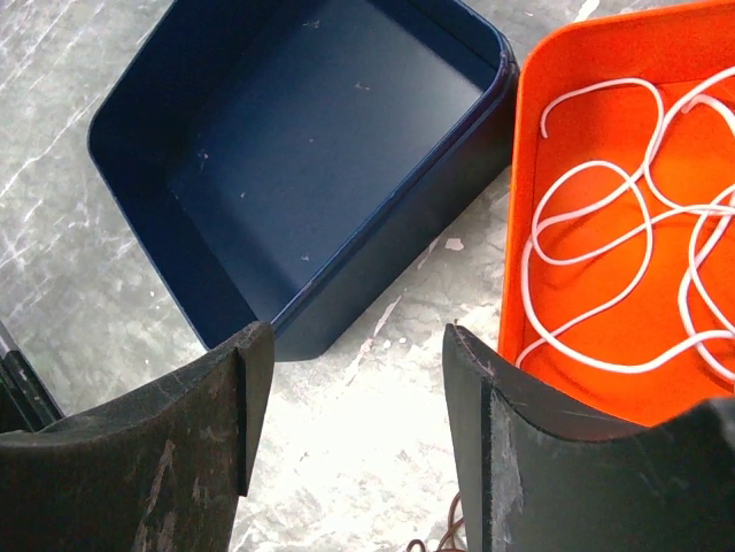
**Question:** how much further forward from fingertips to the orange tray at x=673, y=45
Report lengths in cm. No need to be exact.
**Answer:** 10

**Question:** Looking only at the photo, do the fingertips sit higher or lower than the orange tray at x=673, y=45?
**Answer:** lower

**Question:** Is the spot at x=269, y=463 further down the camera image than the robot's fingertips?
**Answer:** yes

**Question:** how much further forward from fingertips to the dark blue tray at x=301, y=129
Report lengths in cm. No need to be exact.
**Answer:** 17

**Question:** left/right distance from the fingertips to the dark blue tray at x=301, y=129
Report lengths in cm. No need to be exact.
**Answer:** left by 4

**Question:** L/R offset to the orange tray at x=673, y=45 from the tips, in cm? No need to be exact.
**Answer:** right by 11

